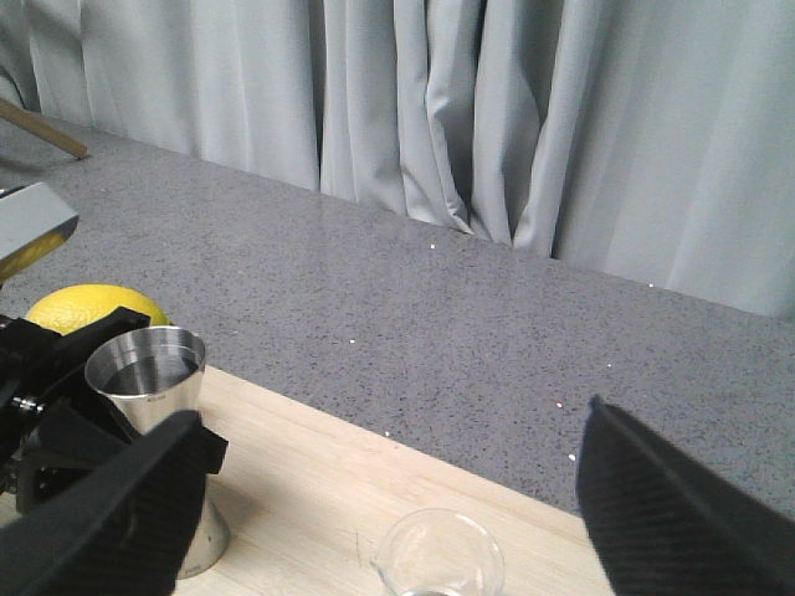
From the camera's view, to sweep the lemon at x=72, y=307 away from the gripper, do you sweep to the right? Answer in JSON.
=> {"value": "no"}
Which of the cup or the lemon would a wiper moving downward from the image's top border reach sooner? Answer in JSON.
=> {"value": "the lemon"}
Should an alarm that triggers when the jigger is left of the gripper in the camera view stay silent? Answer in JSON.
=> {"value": "no"}
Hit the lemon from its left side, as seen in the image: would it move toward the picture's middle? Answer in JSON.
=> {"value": "yes"}
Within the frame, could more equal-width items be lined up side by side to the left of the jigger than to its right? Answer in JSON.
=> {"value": "no"}
